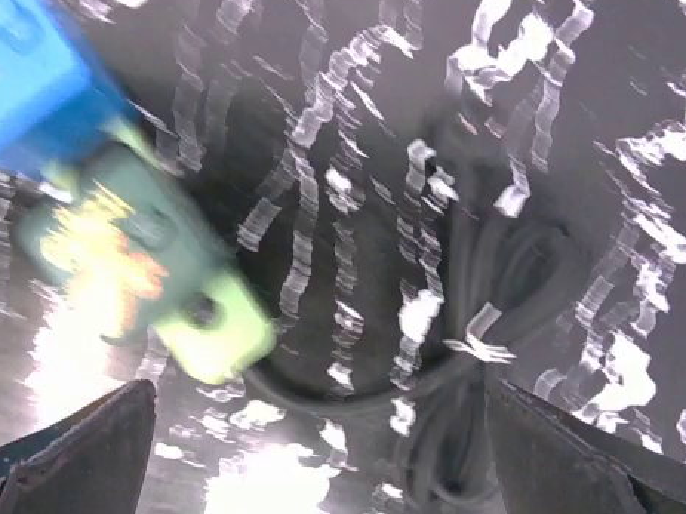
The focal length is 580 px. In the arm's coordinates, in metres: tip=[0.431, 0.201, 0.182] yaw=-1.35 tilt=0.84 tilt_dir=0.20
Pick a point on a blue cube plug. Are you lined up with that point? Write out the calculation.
Blue cube plug: pixel (11, 89)
Going straight down, the gripper lands at: (315, 346)
Offset right in the image ≈ -0.112 m
Offset up in the image ≈ 0.104 m
Image right, in the arm's axes = (cos(yaw), sin(yaw)) = (cos(-1.35), sin(-1.35)) = (0.219, -0.976)
Image up, in the arm's axes = (-sin(yaw), cos(yaw)) = (0.976, 0.219)
Move = offset right × image right + offset up × image up = -0.112 × (0.219, -0.976) + 0.104 × (0.976, 0.219) = (0.077, 0.132) m
Goal = tip + move = (0.431, 0.201) + (0.077, 0.132) = (0.508, 0.333) m
Length of the move = √(0.077² + 0.132²) = 0.153 m
Lined up (within 0.02 m)? 0.153 ≥ 0.02, so no
